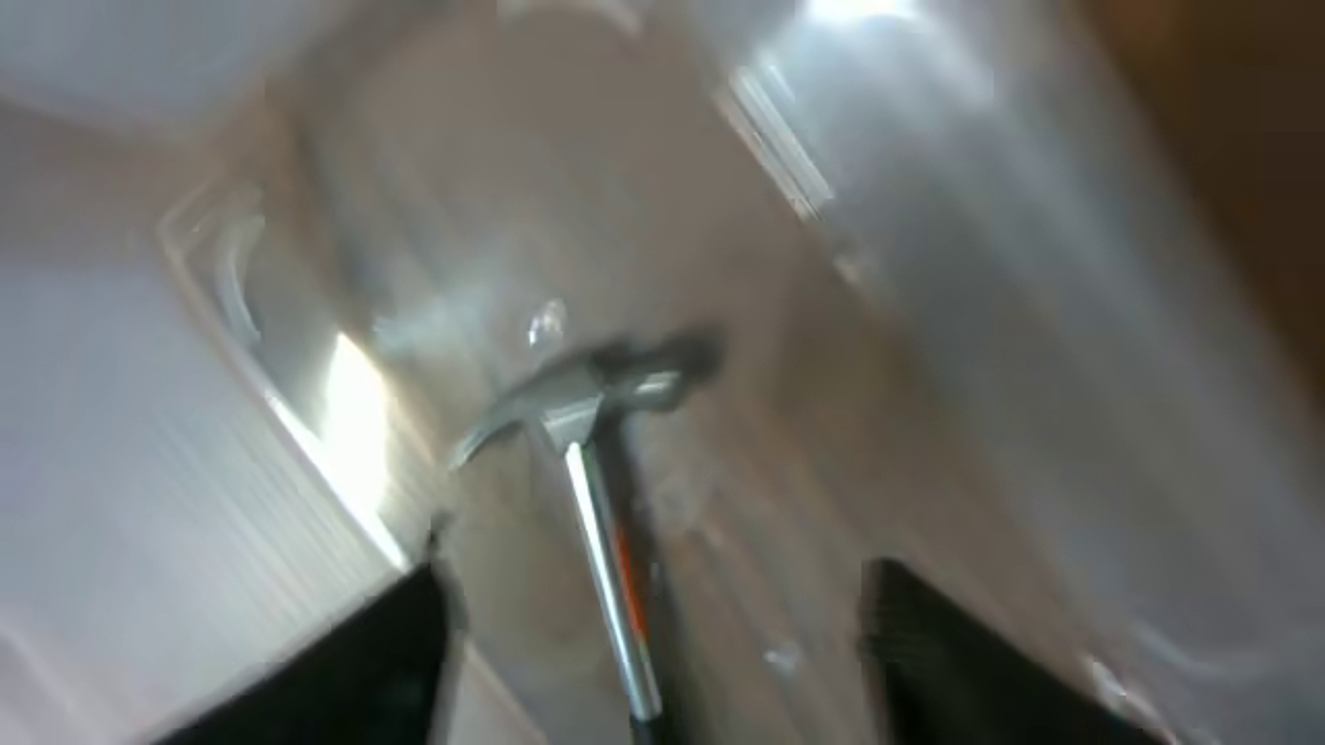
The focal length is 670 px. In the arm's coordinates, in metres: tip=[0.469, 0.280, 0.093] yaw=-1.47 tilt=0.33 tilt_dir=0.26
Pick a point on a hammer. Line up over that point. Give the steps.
Hammer: pixel (609, 381)
Going straight down, the gripper lands at: (676, 458)
Gap right in the image ≈ -0.019 m
Gap up in the image ≈ 0.022 m
Image right, in the arm's axes = (cos(yaw), sin(yaw)) = (cos(-1.47), sin(-1.47)) = (0.101, -0.995)
Image up, in the arm's axes = (-sin(yaw), cos(yaw)) = (0.995, 0.101)
Move = gap right * image right + gap up * image up = -0.019 * (0.101, -0.995) + 0.022 * (0.995, 0.101) = (0.020, 0.021) m
Target = tip + move = (0.469, 0.280) + (0.020, 0.021) = (0.489, 0.301) m
Distance to move = sqrt(0.020^2 + 0.021^2) = 0.029 m
Already lined up (within 0.02 m)? 0.029 >= 0.02, so no
